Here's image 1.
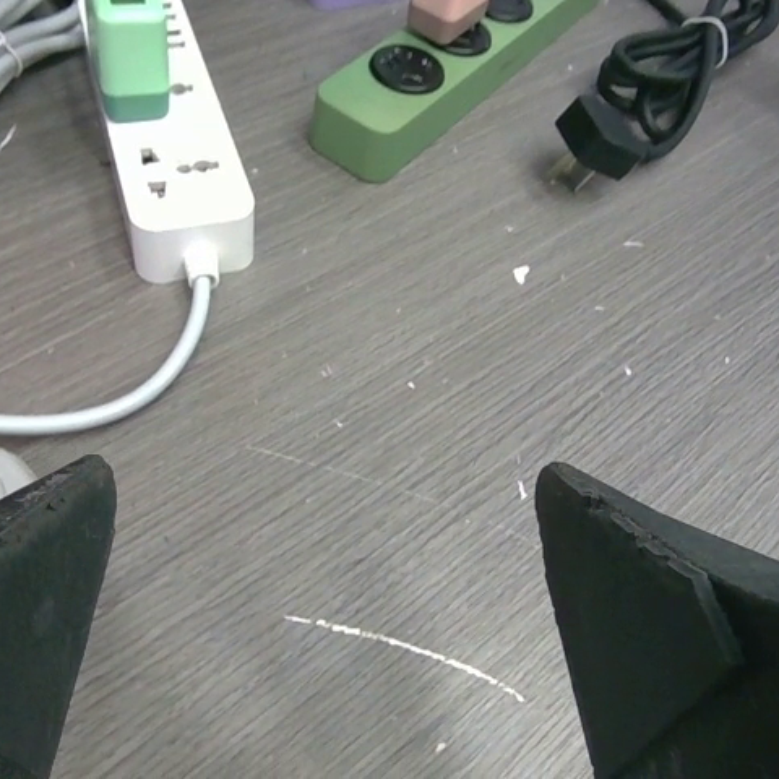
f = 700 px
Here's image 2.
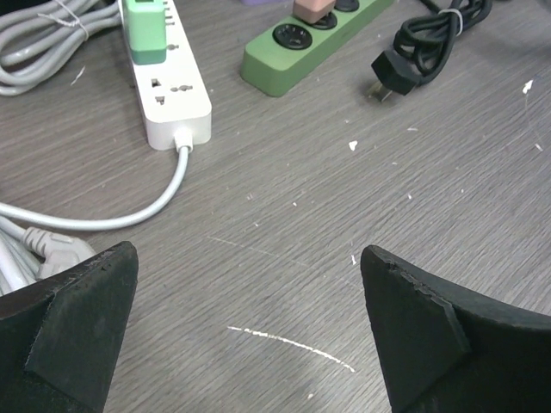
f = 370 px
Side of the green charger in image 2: left.
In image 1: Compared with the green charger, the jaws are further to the right in the image.
